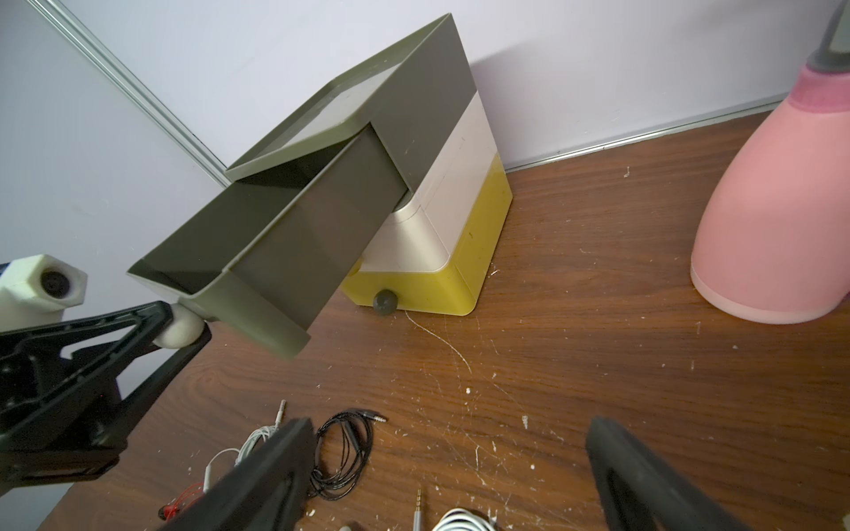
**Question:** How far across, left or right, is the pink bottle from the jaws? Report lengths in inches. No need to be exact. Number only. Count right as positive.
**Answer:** 8

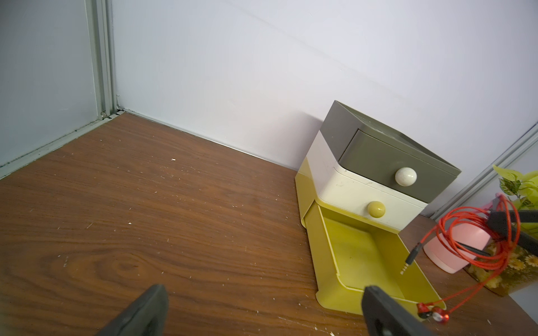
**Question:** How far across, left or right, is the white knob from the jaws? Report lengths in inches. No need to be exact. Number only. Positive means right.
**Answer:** 9

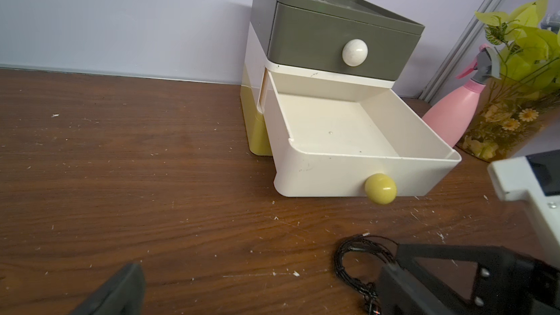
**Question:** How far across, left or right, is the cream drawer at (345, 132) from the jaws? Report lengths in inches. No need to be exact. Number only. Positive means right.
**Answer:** 4

